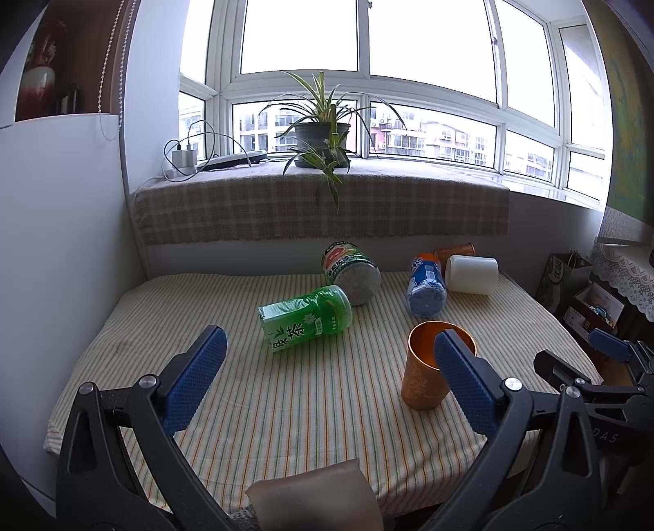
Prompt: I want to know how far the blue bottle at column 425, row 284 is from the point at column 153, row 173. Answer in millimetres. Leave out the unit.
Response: 711

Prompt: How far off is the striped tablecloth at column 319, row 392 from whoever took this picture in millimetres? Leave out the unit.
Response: 262

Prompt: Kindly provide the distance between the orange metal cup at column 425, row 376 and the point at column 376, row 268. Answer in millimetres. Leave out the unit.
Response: 216

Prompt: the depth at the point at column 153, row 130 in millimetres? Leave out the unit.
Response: 510

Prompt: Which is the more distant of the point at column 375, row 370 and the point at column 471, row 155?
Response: point at column 471, row 155

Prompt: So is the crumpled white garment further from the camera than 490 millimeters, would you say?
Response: Not in view.

